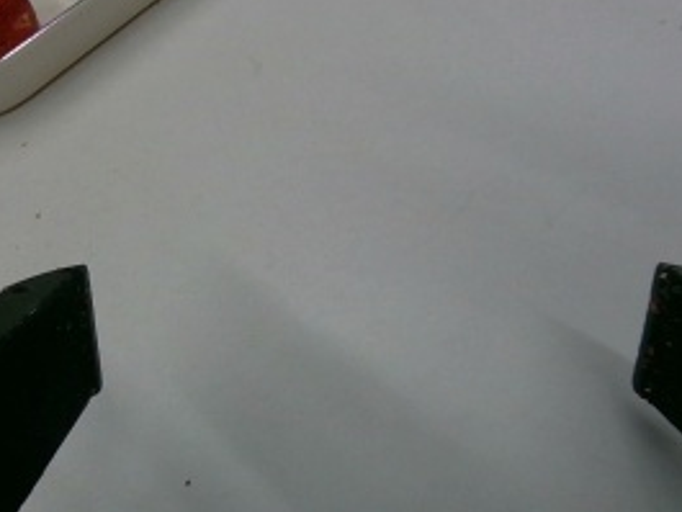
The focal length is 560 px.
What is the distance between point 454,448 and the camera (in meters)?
0.103

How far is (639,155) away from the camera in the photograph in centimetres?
13.2

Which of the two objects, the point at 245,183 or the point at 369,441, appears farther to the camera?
the point at 245,183

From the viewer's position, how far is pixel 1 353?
6.3cm

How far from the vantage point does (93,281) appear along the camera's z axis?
132 millimetres

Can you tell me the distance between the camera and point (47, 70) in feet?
0.553

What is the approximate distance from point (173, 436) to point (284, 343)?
29mm

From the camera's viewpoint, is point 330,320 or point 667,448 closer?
point 667,448

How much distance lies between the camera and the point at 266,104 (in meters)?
0.157

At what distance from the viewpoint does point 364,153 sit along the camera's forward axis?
5.63 inches

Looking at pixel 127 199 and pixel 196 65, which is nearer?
pixel 127 199

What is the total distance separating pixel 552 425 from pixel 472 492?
0.019 m

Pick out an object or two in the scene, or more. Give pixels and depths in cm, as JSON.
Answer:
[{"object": "tray", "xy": [29, 78], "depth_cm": 16.5}]

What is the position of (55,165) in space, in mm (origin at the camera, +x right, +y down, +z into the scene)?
(-82, -26, 155)

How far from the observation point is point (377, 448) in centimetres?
10.5

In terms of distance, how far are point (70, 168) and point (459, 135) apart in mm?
107

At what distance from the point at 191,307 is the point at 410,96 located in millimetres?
80

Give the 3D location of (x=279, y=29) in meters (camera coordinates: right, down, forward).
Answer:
(-0.020, -0.072, 0.174)
